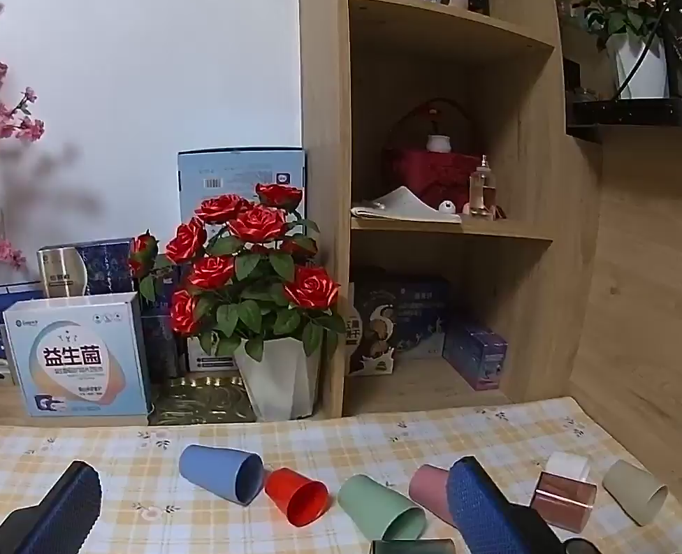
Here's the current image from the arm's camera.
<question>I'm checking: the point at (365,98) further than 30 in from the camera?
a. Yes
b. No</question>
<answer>a.</answer>
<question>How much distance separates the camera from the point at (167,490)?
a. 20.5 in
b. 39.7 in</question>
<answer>a.</answer>
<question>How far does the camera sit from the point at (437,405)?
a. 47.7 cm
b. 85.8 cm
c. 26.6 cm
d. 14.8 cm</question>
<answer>b.</answer>
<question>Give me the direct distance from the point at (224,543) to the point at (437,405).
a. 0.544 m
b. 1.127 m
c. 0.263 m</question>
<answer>a.</answer>
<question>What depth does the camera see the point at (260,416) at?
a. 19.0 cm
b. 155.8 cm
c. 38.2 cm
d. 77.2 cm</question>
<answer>d.</answer>
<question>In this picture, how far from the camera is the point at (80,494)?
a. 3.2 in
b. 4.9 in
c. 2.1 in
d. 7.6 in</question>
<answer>a.</answer>
